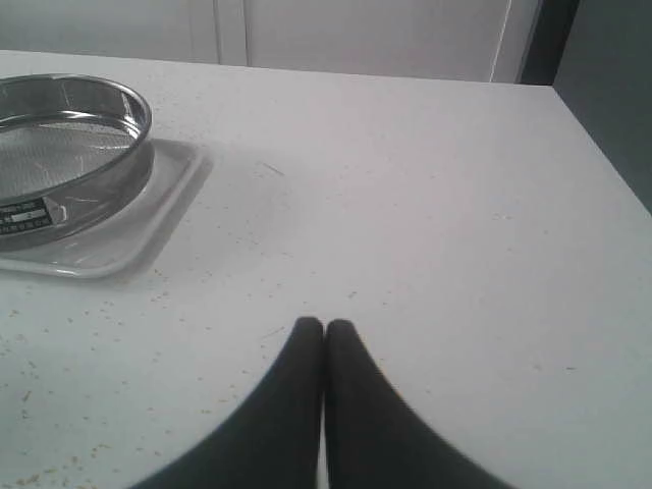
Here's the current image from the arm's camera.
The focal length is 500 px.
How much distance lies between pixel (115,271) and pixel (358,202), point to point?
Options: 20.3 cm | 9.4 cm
20.3 cm
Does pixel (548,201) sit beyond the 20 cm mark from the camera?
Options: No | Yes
Yes
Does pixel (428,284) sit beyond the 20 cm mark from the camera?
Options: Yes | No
Yes
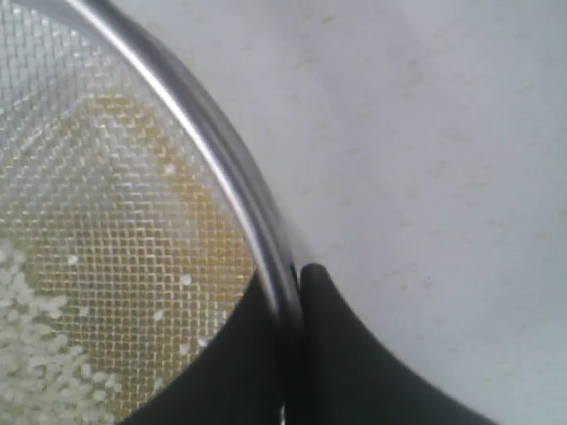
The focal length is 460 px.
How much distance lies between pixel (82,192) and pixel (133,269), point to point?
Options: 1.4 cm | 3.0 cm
3.0 cm
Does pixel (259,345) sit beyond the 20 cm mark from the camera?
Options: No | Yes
No
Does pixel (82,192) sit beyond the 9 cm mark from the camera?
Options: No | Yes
Yes
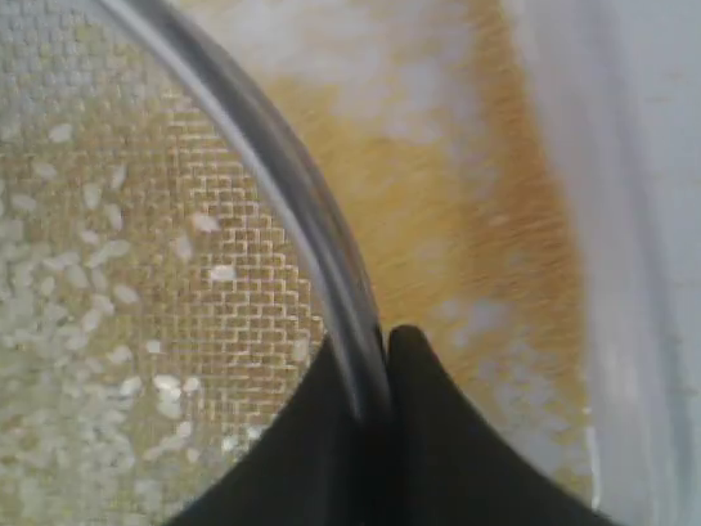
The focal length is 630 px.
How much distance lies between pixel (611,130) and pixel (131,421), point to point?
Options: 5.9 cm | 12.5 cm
12.5 cm
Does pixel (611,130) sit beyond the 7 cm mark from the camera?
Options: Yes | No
Yes
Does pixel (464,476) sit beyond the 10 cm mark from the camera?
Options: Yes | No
No
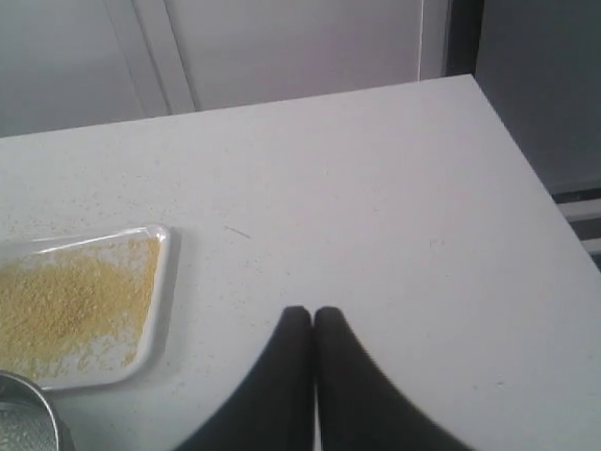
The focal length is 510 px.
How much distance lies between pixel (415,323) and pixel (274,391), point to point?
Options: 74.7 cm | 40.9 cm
40.9 cm
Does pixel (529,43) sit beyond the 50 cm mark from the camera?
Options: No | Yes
Yes
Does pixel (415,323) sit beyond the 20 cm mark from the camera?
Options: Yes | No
Yes
